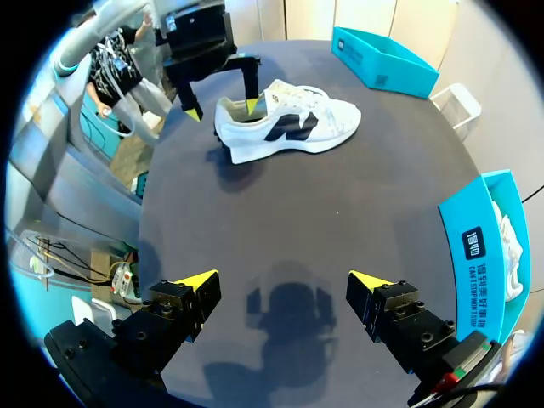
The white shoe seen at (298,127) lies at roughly 0.28 m from the camera.
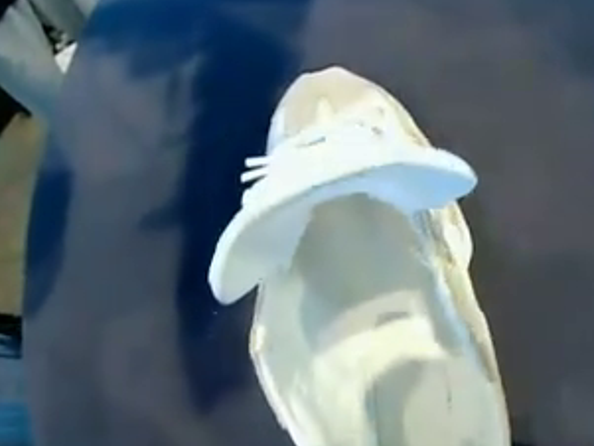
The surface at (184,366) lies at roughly 0.27 m from the camera.
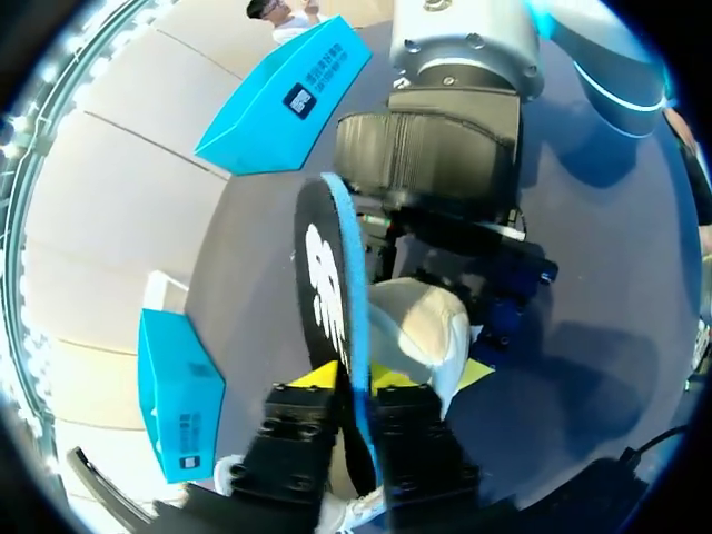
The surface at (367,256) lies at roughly 0.17 m from the camera.
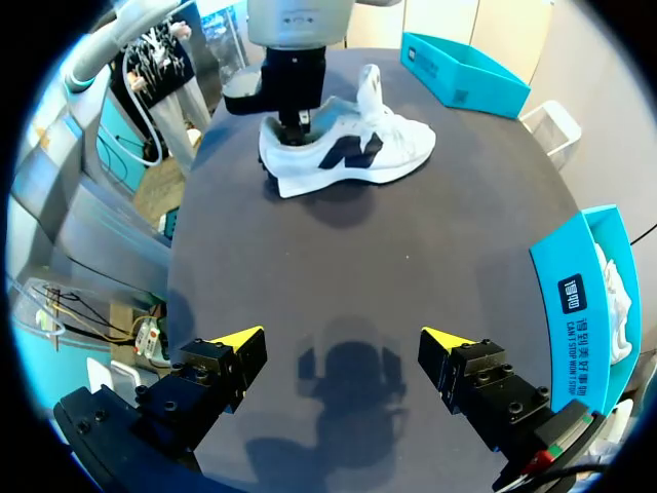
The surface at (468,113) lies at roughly 0.42 m from the camera.
